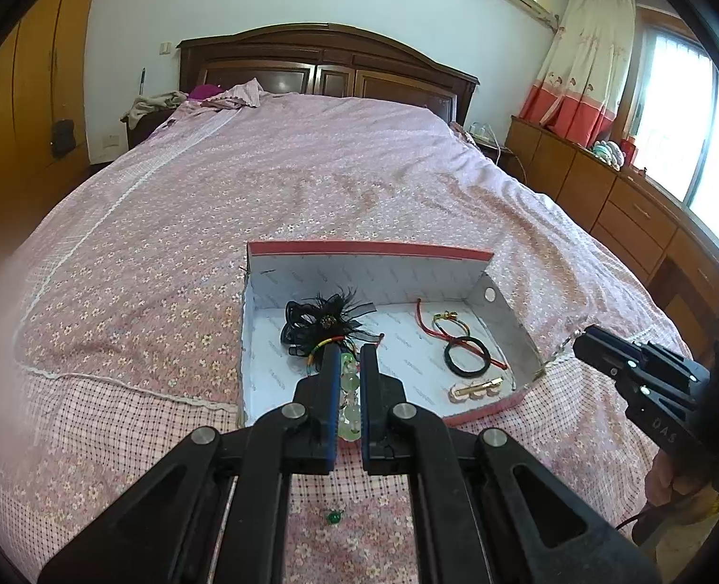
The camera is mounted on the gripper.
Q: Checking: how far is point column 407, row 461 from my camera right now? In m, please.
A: Approx. 0.067 m.
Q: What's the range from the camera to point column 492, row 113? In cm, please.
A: Approx. 184.6 cm.
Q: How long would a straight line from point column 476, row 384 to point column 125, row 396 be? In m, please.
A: Approx. 0.342 m.
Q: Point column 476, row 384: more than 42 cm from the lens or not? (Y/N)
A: N.
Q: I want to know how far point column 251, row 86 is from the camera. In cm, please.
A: Approx. 110.4 cm.
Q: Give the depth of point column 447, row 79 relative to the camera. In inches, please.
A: Approx. 62.9 in.
